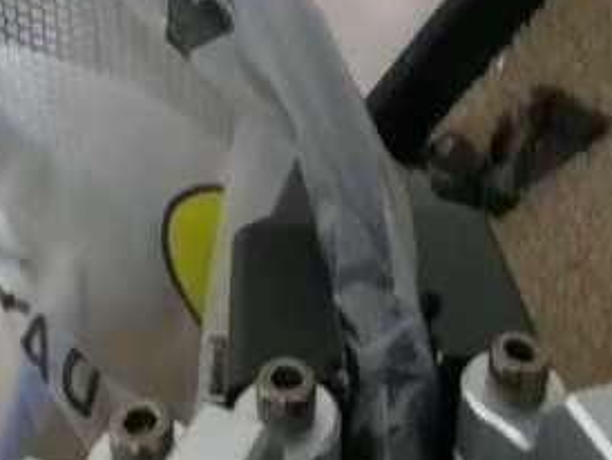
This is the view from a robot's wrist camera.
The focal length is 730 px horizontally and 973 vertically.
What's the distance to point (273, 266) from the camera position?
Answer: I'd estimate 112 mm.
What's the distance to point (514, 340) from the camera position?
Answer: I'd estimate 99 mm.
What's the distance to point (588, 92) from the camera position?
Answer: I'd estimate 398 mm.
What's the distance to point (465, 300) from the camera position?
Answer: I'd estimate 108 mm.
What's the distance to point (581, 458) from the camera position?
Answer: I'd estimate 82 mm.
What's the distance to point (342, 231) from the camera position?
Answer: I'd estimate 108 mm.
